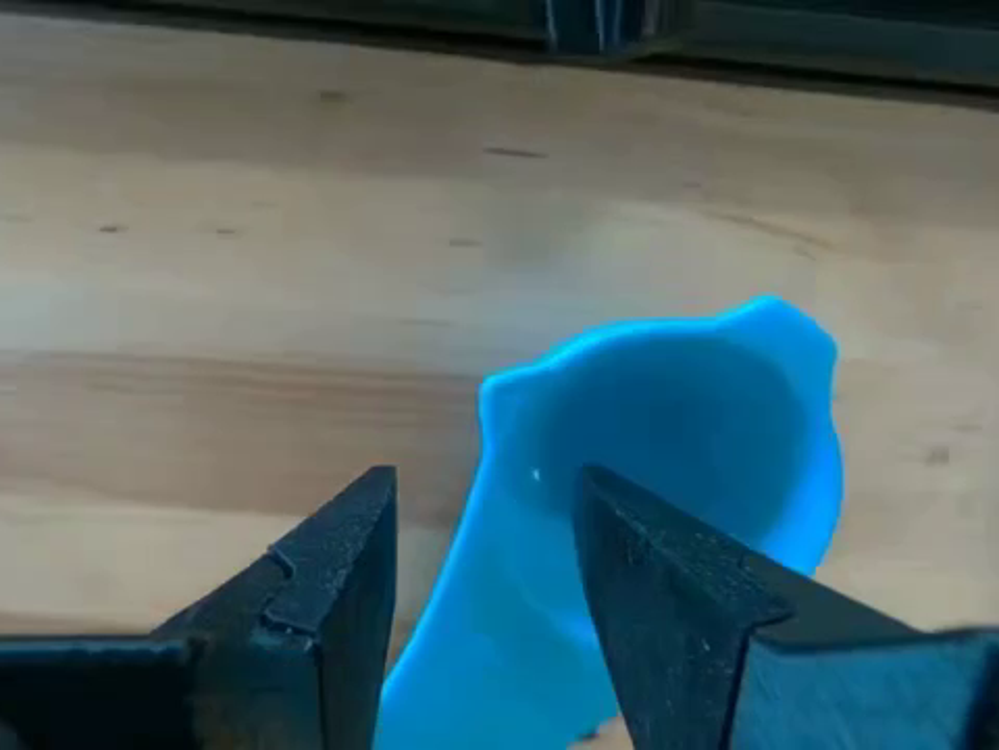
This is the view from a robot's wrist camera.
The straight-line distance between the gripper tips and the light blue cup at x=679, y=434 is 1.5 inches.
